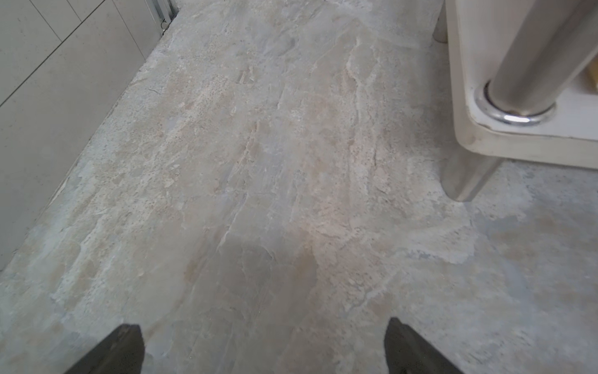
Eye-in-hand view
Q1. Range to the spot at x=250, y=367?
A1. 14.8 cm

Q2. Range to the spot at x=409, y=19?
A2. 29.2 cm

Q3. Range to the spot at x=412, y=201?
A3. 19.0 cm

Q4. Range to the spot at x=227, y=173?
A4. 21.3 cm

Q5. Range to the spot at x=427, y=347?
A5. 8.4 cm

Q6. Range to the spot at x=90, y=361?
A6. 6.9 cm

